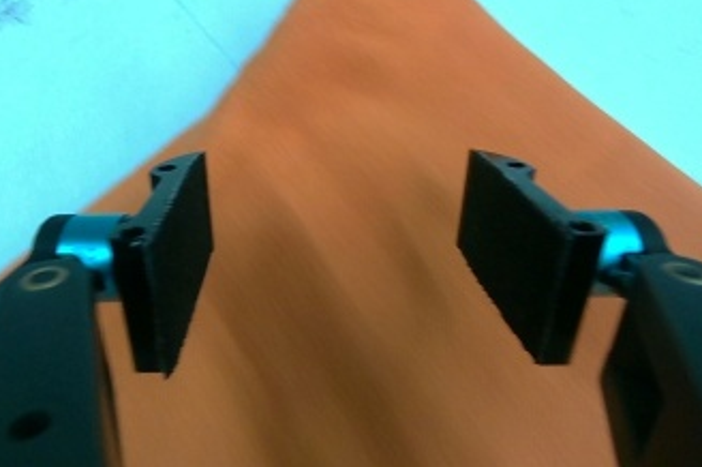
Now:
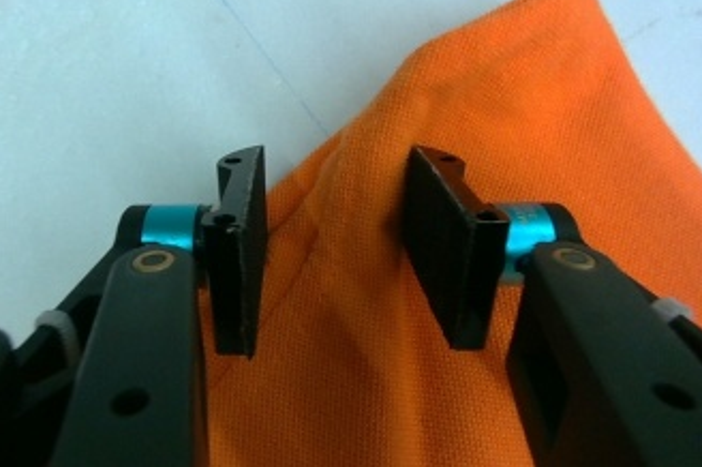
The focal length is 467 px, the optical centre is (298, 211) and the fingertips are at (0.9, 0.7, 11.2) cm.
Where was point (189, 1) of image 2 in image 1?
[156, 8]
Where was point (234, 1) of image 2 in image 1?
[187, 4]
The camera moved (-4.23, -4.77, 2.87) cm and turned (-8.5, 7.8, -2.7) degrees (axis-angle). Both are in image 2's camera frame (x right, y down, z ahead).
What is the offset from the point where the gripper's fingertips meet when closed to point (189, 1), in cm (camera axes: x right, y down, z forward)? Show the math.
Same point in image 1: (156, 8)
Lens distortion: small
With the camera's turn undone = (156, 8) rotated by (8.5, -7.8, 2.7) degrees = (80, -104)
Shift in x = 80 - 189 = -109 px
Pixels from centre = 80 - 298 = -218 px
Depth = (focal length * move right - pixels from centre * move ahead) / shift = (467 * (-4.23) - (-218) * 2.87) / (-109) = (-1975.41 - (-625.66)) / (-109) = -1349.75 / (-109) = 12.4 cm
Right of the camera = (x - centre x) * depth / focal length = (189 - 298) * 12.4 / 467 = -2.9 cm
Down from the camera = (y - centre y) * depth / focal length = (1 - 211) * 12.4 / 467 = -5.6 cm
From the fingertips = (right, down, depth) - fingertips = (-2.9, -5.6, 12.4) - (0.9, 0.7, 11.2) = (-3.8, -6.3, 1.2) cm
Is that point where the fingertips would close? no
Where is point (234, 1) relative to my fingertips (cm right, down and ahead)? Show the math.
Same point in image 1: (187, 4)
Lens distortion: small
With the camera's turn undone = (187, 4) rotated by (8.5, -7.8, 2.7) degrees = (117, -105)
Shift in x = 117 - 234 = -117 px
Pixels from centre = 117 - 298 = -181 px
Depth = (focal length * move right - pixels from centre * move ahead) / shift = (467 * (-4.23) - (-181) * 2.87) / (-117) = (-1975.41 - (-519.47)) / (-117) = -1455.94 / (-117) = 12.4 cm
Right of the camera = (x - centre x) * depth / focal length = (234 - 298) * 12.4 / 467 = -1.7 cm
Down from the camera = (y - centre y) * depth / focal length = (1 - 211) * 12.4 / 467 = -5.6 cm
From the fingertips = (right, down, depth) - fingertips = (-1.7, -5.6, 12.4) - (0.9, 0.7, 11.2) = (-2.6, -6.3, 1.2) cm
Is that point where the fingertips would close? no
